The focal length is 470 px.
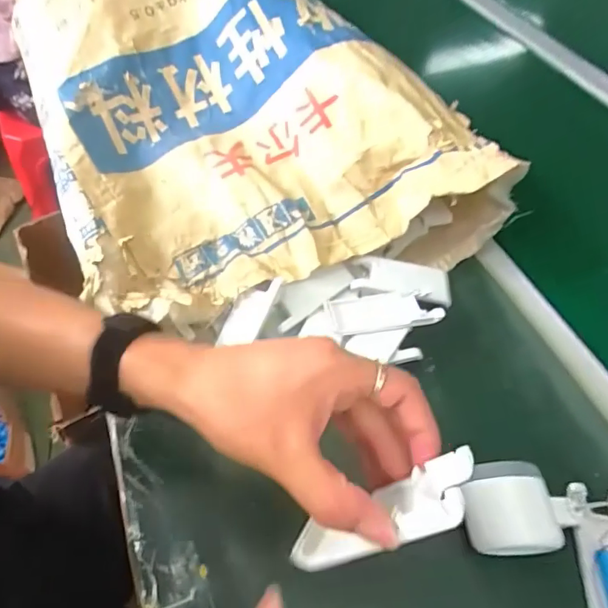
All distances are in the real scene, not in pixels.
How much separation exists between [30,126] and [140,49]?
0.730 meters

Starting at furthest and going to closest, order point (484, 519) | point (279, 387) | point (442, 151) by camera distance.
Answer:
1. point (442, 151)
2. point (484, 519)
3. point (279, 387)

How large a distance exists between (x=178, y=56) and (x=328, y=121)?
241 mm

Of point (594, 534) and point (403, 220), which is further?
point (403, 220)

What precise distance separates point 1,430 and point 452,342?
112.2 cm

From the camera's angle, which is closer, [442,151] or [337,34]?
[442,151]

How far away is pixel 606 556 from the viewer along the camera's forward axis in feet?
1.272

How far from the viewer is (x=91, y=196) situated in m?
0.476

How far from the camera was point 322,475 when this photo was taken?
0.228m

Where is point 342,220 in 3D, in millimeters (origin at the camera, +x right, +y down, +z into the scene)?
(39, -91, 512)

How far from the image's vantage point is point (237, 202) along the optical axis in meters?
0.514

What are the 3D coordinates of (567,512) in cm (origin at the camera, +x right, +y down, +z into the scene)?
(18.7, 15.0, 38.7)

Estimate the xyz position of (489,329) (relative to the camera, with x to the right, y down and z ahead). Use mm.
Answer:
(180, 23, 503)

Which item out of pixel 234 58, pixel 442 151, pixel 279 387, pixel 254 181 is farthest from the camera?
pixel 234 58

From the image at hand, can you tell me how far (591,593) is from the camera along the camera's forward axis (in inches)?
14.95

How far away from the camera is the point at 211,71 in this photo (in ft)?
1.909

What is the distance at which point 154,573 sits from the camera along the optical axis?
361 millimetres

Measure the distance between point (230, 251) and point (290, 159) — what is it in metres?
0.135

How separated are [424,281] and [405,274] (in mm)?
19

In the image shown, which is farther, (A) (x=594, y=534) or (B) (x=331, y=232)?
(B) (x=331, y=232)

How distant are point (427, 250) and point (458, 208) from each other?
0.057 meters

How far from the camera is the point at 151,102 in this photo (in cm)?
55.5

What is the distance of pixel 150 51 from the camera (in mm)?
587
